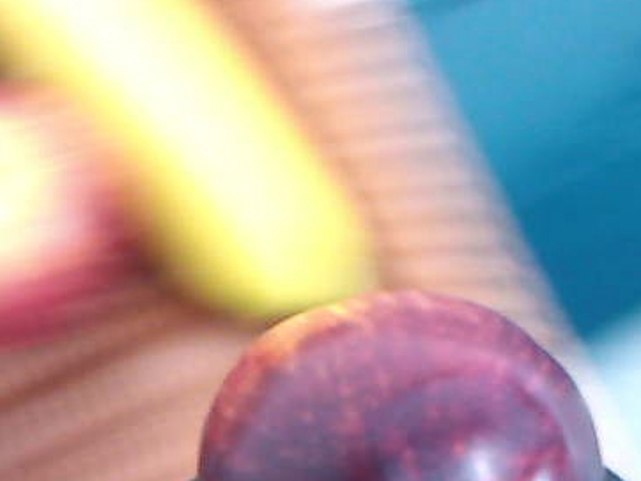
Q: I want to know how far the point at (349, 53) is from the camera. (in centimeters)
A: Estimated at 24.6 centimeters.
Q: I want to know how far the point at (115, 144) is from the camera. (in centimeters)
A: Estimated at 24.2 centimeters.
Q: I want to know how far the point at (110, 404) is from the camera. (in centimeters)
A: Estimated at 26.3 centimeters.
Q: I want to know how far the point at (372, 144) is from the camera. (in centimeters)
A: Estimated at 23.7 centimeters.
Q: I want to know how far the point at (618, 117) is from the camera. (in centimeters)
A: Estimated at 31.4 centimeters.
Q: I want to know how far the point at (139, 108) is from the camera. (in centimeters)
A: Estimated at 24.6 centimeters.
